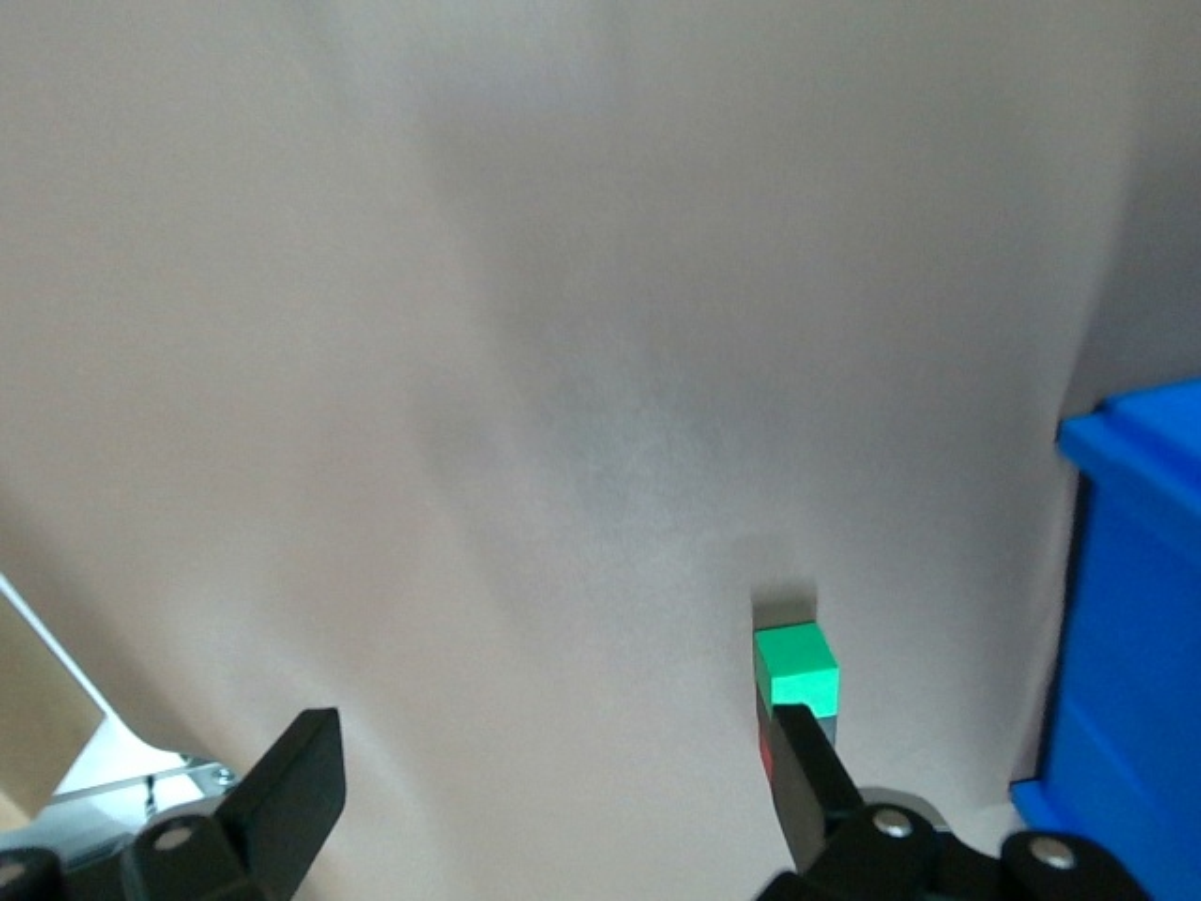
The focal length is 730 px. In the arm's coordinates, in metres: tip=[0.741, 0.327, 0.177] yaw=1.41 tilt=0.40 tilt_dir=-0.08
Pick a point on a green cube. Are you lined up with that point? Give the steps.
Green cube: at (794, 657)
Where the gripper would land: (559, 388)
Gap right in the image ≈ 0.114 m
Gap up in the image ≈ -0.143 m
Image right, in the arm's axes = (cos(yaw), sin(yaw)) = (cos(1.41), sin(1.41)) = (0.160, 0.987)
Image up, in the arm's axes = (-sin(yaw), cos(yaw)) = (-0.987, 0.160)
Move = gap right × image right + gap up × image up = 0.114 × (0.160, 0.987) + (-0.143) × (-0.987, 0.160) = (0.159, 0.090) m
New position = tip + move = (0.741, 0.327) + (0.159, 0.090) = (0.900, 0.417) m
Distance to move = √(0.159² + 0.090²) = 0.183 m
Lined up (within 0.02 m)? 0.183 ≥ 0.02, so no
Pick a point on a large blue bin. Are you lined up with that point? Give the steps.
Large blue bin: at (1119, 774)
Where the gripper would land: (559, 388)
Gap right in the image ≈ 0.286 m
Gap up in the image ≈ -0.205 m
Image right, in the arm's axes = (cos(yaw), sin(yaw)) = (cos(1.41), sin(1.41)) = (0.160, 0.987)
Image up, in the arm's axes = (-sin(yaw), cos(yaw)) = (-0.987, 0.160)
Move = gap right × image right + gap up × image up = 0.286 × (0.160, 0.987) + (-0.205) × (-0.987, 0.160) = (0.248, 0.249) m
New position = tip + move = (0.741, 0.327) + (0.248, 0.249) = (0.989, 0.576) m
Distance to move = √(0.248² + 0.249²) = 0.351 m
Lined up (within 0.02 m)? 0.351 ≥ 0.02, so no
